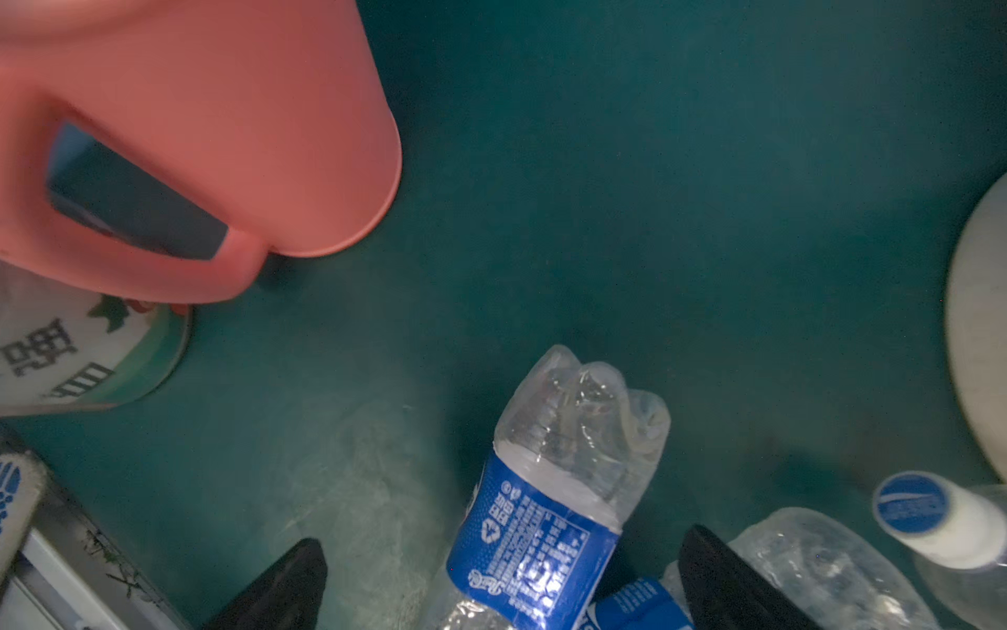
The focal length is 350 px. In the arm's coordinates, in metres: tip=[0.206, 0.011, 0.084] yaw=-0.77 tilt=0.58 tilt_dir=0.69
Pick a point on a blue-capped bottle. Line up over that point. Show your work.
Blue-capped bottle: pixel (484, 591)
Going straight down, the gripper lands at: (486, 514)
Offset right in the image: about 0.000 m
Offset up in the image: about -0.021 m
Image right, in the arm's axes = (cos(yaw), sin(yaw)) = (cos(-0.77), sin(-0.77)) = (0.718, -0.696)
Image up, in the arm's axes = (-sin(yaw), cos(yaw)) = (0.696, 0.718)
Move = offset right * image right + offset up * image up = 0.000 * (0.718, -0.696) + (-0.021) * (0.696, 0.718) = (-0.015, -0.015) m
Target = tip + move = (0.206, 0.011) + (-0.015, -0.015) = (0.191, -0.004) m
Length of the move = sqrt((-0.015)^2 + (-0.015)^2) = 0.021 m
Lined up to begin with (within 0.02 m)? 0.021 >= 0.02, so no
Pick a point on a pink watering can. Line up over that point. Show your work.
Pink watering can: pixel (232, 95)
Going straight down, the gripper lands at: (486, 514)
Offset right in the image: about -0.061 m
Offset up in the image: about 0.105 m
Image right, in the arm's axes = (cos(yaw), sin(yaw)) = (cos(-0.77), sin(-0.77)) = (0.718, -0.696)
Image up, in the arm's axes = (-sin(yaw), cos(yaw)) = (0.696, 0.718)
Move = offset right * image right + offset up * image up = -0.061 * (0.718, -0.696) + 0.105 * (0.696, 0.718) = (0.029, 0.118) m
Target = tip + move = (0.206, 0.011) + (0.029, 0.118) = (0.235, 0.129) m
Length of the move = sqrt(0.029^2 + 0.118^2) = 0.122 m
Lined up to begin with (within 0.02 m)? 0.122 >= 0.02, so no
